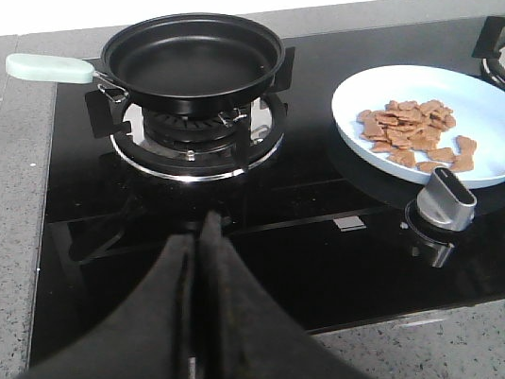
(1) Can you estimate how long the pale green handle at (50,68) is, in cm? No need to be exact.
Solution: Best guess, 6 centimeters.
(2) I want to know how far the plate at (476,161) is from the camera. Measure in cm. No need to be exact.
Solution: The plate at (476,161) sits about 42 centimeters away.
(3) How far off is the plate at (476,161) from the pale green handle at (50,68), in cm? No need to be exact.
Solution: It's about 37 centimeters.
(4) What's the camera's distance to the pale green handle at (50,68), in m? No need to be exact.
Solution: It's 0.35 meters away.
